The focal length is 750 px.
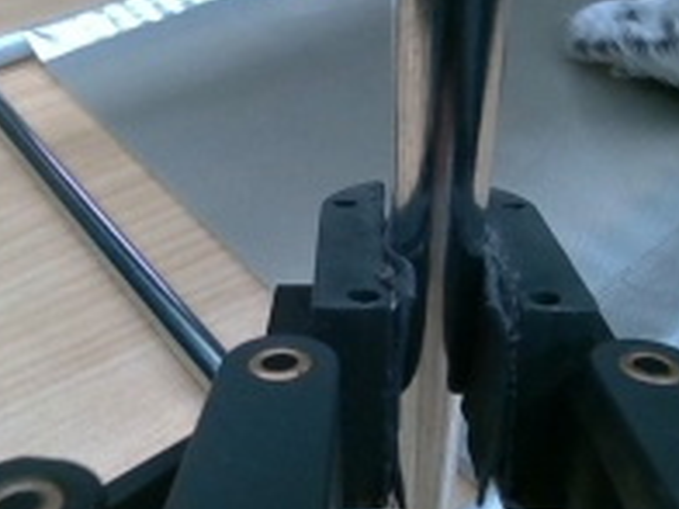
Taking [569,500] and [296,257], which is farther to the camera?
[296,257]

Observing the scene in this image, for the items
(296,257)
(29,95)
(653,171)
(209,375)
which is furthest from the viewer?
(29,95)

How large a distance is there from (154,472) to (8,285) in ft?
0.531

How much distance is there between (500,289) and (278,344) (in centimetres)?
2.6

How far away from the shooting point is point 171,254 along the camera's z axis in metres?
0.220

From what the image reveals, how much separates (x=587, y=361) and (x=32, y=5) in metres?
0.347

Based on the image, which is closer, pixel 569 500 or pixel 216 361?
pixel 569 500

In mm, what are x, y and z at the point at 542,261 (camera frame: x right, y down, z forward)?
(23, 1, 85)

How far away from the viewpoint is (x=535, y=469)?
0.265ft

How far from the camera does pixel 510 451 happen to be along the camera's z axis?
0.080m

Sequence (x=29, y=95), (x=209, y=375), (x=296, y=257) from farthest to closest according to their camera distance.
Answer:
(x=29, y=95)
(x=296, y=257)
(x=209, y=375)

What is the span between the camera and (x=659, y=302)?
0.201m

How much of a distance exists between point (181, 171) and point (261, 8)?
0.121 m

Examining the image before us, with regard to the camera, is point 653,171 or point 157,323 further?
point 653,171

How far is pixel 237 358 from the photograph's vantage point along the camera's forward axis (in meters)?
0.073

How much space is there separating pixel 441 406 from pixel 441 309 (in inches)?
0.55

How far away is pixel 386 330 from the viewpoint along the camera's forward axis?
0.079 metres

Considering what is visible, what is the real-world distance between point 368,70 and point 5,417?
180mm

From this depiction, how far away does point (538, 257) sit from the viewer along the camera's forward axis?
8.6 centimetres

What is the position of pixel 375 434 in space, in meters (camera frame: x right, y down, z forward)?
(0.004, 0.019, 0.082)

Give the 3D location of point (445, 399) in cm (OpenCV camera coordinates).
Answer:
(1.3, 1.8, 9.5)

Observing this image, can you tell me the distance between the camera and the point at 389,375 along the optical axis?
0.080 metres

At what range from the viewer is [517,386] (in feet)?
0.255
